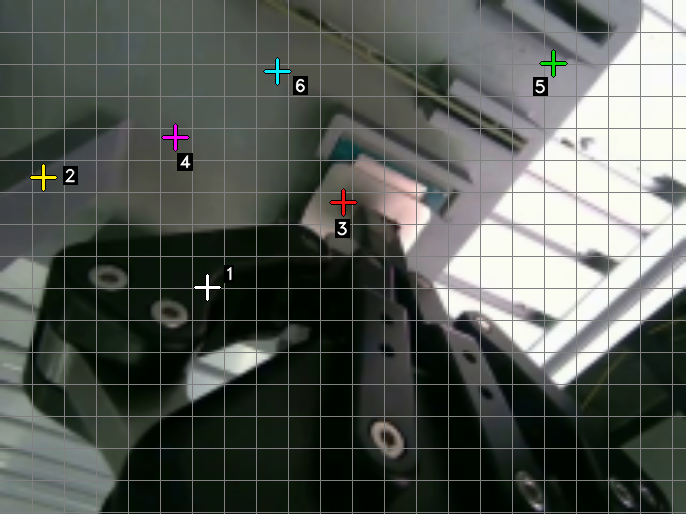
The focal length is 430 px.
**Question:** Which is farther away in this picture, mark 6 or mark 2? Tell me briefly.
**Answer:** Measured from the camera, the farther of mark 6 and mark 2 is mark 6.

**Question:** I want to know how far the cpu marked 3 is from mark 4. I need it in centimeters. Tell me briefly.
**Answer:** Going straight from the cpu marked 3 to mark 4 covers 7 cm.

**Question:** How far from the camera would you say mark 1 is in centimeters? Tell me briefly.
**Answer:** Looking through the camera, mark 1 is about 8 cm away.

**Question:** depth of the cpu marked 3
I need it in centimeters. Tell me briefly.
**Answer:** In camera coordinates, the cpu marked 3 has a depth of 16 cm.

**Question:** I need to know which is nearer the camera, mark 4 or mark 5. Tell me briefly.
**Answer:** Between mark 4 and mark 5, the one that comes first in depth is mark 5.

